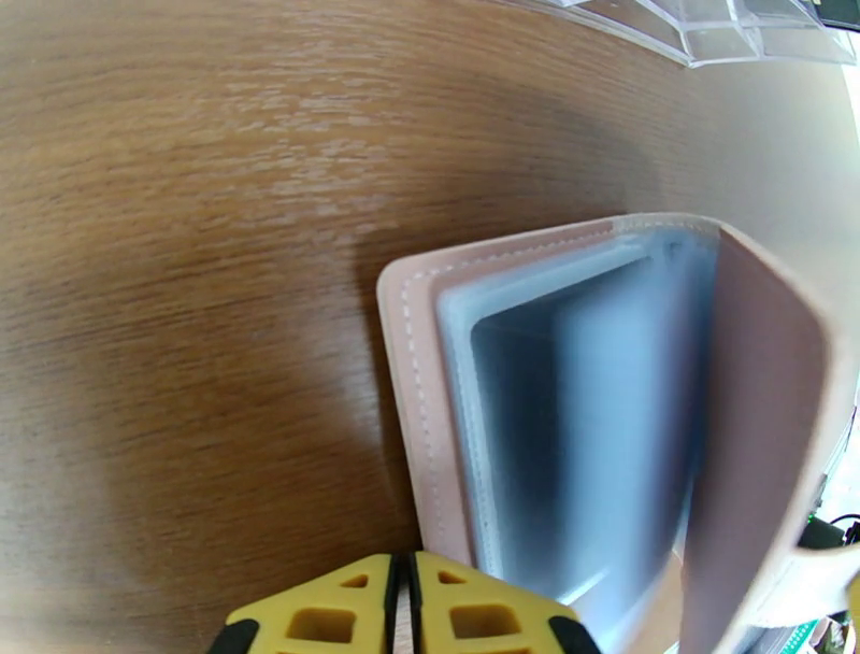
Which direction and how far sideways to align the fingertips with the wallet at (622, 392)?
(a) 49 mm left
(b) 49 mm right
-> (b)
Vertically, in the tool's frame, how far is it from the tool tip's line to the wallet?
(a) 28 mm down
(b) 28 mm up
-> (b)
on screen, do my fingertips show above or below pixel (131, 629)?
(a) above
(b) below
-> (a)
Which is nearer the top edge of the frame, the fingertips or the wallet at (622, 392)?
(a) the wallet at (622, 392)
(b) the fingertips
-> (a)
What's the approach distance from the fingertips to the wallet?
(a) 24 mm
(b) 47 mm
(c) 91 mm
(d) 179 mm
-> (a)
